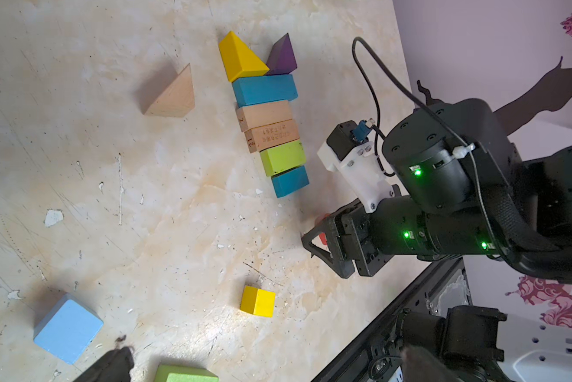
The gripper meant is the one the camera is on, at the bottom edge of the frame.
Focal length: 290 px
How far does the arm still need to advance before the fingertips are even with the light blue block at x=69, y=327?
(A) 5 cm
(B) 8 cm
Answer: B
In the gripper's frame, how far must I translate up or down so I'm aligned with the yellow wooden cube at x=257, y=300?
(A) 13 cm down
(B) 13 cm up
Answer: A
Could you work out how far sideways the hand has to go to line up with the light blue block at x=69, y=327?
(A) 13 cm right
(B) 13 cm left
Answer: B
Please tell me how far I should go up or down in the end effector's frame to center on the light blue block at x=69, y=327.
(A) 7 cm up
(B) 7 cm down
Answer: B
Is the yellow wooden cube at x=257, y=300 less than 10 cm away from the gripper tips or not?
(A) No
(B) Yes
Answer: A
